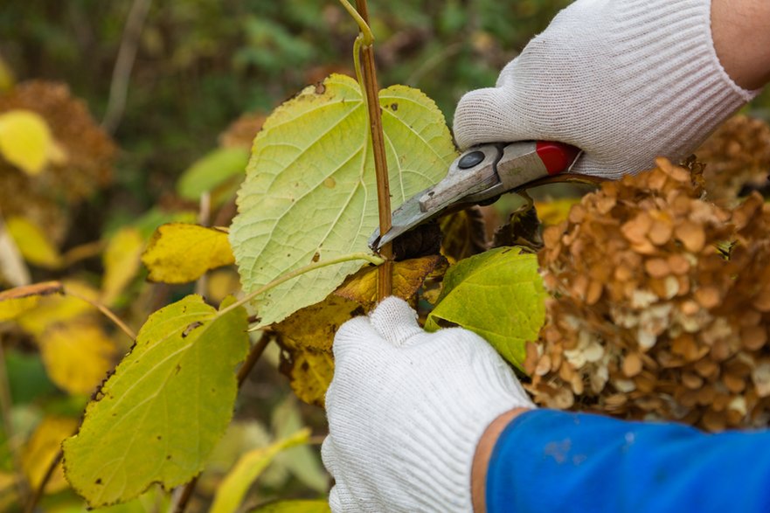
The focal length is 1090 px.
Along its longest axis, how long is the plant stem at 302,272? Use a full sentence.
Answer:
Lengthwise, the plant stem at 302,272 comes in at around 8.5 centimeters.
Estimate the physical length of the green leaf at 328,185 from the picture. Use a full sentence.
Answer:
The estimated length of the green leaf at 328,185 is 13.6 centimeters.
What does the plant stem at 302,272 measure across? Use a full sentence.
Answer:
To fit around the plant stem at 302,272, the fingers should spread 0.3 centimeters.
Depth to the green leaf at 328,185, please. Use a full sentence.
Answer:
In camera coordinates, the green leaf at 328,185 has a depth of 57.3 centimeters.
